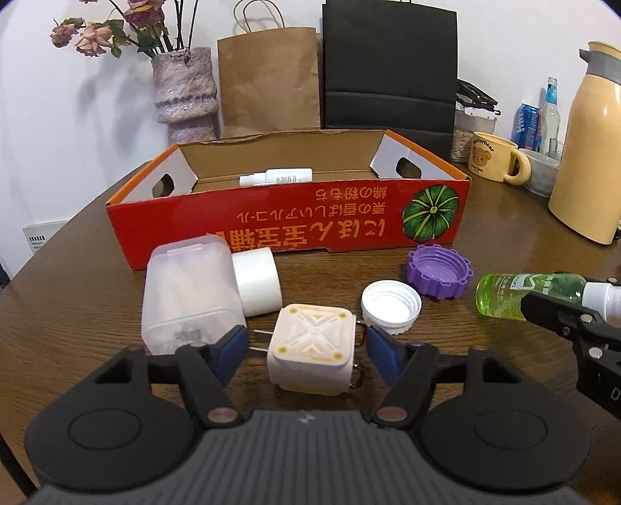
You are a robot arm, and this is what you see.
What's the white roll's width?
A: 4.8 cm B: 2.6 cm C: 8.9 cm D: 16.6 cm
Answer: B
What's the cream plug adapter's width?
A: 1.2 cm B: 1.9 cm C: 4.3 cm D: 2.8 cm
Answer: C
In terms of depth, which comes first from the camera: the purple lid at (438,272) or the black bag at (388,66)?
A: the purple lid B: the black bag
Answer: A
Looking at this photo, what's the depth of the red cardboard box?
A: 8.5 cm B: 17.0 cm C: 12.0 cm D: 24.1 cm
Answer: D
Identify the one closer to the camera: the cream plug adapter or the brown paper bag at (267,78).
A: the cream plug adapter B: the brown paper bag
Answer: A
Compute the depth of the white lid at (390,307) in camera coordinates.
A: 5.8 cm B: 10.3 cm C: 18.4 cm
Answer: C
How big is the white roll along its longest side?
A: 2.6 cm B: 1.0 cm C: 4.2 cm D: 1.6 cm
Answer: C
